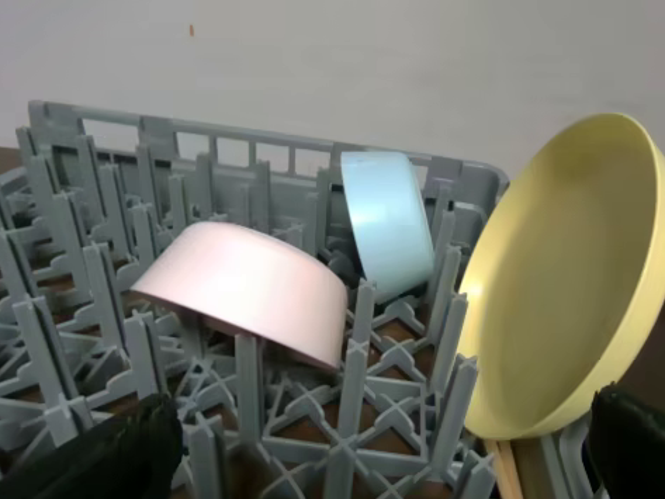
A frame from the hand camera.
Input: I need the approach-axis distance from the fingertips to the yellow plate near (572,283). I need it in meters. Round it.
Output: 0.15 m
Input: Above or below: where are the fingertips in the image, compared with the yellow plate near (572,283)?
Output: below
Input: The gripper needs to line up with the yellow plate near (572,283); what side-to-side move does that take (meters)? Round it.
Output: 0.11 m to the right
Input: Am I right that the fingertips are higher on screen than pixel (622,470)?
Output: yes
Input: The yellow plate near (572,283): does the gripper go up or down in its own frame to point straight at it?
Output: down
